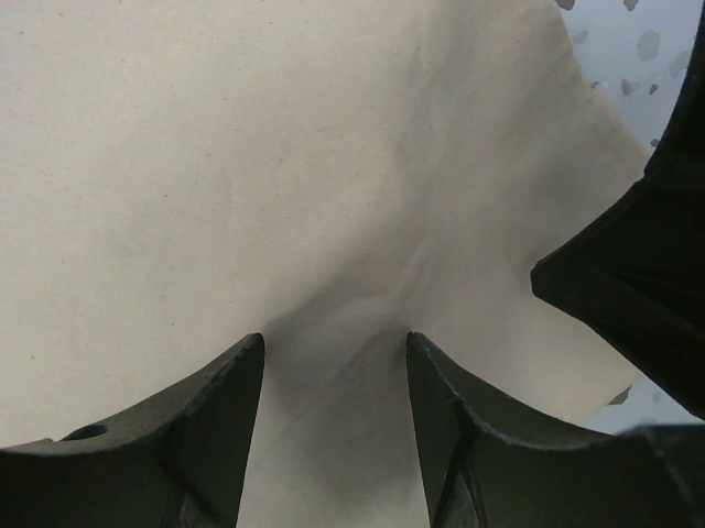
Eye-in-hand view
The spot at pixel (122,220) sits 14.3 cm from the camera.
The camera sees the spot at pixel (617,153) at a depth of 19.8 cm.
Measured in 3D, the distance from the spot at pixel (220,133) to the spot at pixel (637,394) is 22.7 cm.
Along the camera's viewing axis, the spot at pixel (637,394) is 21.4 cm out.
